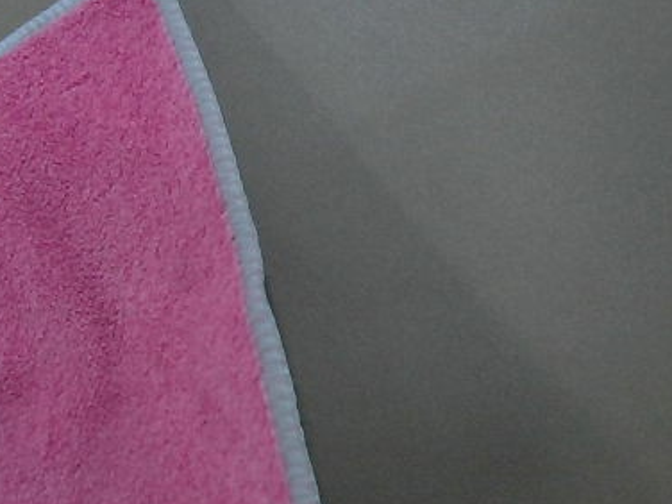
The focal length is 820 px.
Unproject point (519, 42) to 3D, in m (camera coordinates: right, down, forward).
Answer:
(0.051, -0.059, 0.241)

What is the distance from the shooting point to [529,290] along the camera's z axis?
224mm

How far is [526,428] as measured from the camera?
0.707ft

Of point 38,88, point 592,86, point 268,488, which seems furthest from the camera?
point 38,88

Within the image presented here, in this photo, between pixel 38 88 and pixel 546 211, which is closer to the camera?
pixel 546 211

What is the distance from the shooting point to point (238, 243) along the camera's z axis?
235 millimetres

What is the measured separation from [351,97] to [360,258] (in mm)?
49

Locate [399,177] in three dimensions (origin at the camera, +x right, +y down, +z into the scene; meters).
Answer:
(0.018, -0.021, 0.237)

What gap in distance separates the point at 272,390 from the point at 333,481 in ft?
0.096

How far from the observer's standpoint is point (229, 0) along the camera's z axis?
0.259 meters

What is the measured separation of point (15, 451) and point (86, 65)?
121 millimetres

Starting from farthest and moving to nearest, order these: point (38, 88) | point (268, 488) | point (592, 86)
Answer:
point (38, 88)
point (592, 86)
point (268, 488)

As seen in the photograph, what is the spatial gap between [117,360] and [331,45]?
0.112m

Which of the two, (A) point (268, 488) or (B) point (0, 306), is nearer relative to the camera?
(A) point (268, 488)

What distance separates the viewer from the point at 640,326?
21.8cm

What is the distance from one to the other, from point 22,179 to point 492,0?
0.149 m

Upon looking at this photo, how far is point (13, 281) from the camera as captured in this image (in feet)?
0.784

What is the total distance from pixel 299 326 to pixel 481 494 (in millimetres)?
65

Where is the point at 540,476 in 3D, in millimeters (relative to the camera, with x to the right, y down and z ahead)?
(52, 57, 212)

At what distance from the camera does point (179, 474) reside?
8.56 inches

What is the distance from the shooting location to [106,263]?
0.776 ft

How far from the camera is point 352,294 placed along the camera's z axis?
0.231 metres

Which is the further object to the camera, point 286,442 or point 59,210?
point 59,210
